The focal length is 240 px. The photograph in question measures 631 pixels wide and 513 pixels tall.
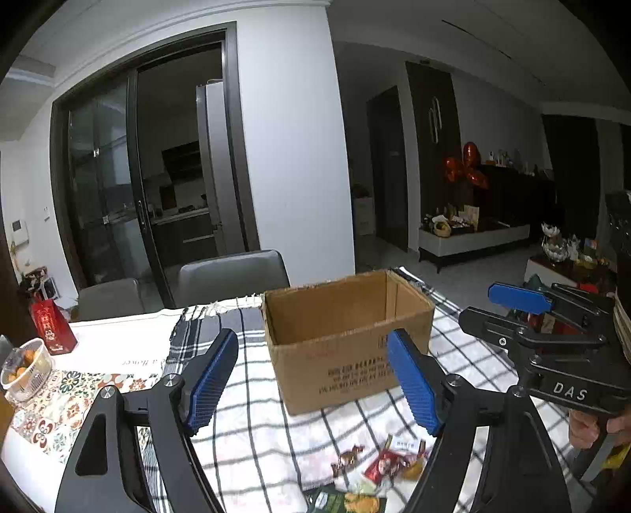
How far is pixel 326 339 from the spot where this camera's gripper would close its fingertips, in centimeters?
15.4

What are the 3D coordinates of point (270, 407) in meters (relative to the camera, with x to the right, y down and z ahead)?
(-0.069, 0.227, 0.345)

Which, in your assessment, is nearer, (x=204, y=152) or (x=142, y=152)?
(x=204, y=152)

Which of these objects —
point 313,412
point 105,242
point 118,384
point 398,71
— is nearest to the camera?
point 313,412

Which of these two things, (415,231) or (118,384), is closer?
(118,384)

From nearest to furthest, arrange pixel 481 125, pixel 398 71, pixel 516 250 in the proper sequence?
1. pixel 398 71
2. pixel 481 125
3. pixel 516 250

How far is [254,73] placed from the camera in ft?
3.42

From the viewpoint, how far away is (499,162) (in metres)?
2.24

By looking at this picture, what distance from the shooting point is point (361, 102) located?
292.4cm

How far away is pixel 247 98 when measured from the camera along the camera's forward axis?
3.617 feet

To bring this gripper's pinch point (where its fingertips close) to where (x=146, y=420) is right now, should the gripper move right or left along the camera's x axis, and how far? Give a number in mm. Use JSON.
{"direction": "left", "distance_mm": 60}

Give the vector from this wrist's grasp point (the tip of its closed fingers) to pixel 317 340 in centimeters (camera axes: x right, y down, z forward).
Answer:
(0.6, 4.9, 14.3)

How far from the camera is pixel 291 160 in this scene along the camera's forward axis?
1.29m

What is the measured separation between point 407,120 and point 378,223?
1655 millimetres

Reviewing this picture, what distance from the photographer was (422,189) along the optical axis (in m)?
2.31

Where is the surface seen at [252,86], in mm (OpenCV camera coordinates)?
(-347, -1046, 1075)

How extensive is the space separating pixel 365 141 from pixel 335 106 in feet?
7.63

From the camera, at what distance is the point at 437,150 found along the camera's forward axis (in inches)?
84.49

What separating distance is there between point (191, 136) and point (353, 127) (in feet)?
7.74

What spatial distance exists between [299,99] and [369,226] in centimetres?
265.9

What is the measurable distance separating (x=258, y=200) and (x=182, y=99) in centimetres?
262.1

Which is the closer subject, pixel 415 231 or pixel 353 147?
pixel 415 231

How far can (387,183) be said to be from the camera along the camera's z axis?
9.911ft

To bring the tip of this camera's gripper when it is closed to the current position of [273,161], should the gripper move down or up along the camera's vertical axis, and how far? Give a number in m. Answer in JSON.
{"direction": "up", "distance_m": 0.639}

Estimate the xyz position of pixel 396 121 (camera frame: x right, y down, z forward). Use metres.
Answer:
(1.003, -1.743, 2.381)

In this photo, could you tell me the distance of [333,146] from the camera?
4.294 ft

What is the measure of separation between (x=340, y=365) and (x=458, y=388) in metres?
0.24
